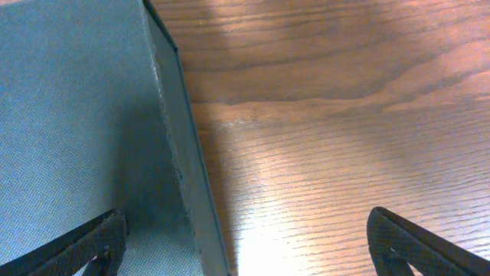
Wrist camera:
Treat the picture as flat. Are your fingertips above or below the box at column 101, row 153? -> The fingertips appear below the box at column 101, row 153 in the picture.
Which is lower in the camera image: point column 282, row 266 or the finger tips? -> In the camera image, point column 282, row 266 appears lower than the finger tips.
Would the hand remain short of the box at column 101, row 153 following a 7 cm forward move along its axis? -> No
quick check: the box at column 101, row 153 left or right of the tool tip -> My answer: left.
